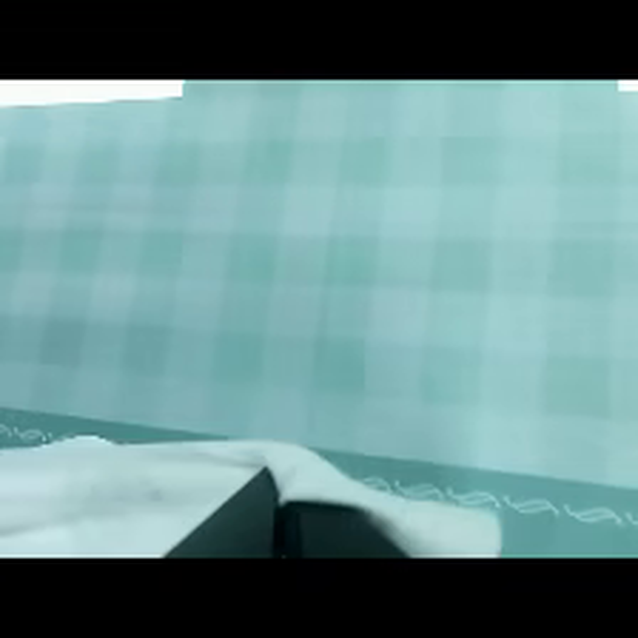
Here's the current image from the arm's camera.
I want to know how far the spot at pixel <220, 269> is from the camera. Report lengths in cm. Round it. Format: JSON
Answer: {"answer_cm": 52}
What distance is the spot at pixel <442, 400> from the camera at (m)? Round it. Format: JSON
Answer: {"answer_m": 0.45}
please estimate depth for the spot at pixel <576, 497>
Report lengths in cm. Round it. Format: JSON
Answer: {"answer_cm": 42}
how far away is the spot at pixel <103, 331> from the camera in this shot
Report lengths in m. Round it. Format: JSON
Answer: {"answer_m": 0.53}
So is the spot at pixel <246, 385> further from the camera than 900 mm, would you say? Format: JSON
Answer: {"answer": false}
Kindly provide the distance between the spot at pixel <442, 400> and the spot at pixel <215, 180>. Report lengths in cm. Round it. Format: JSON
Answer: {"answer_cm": 26}
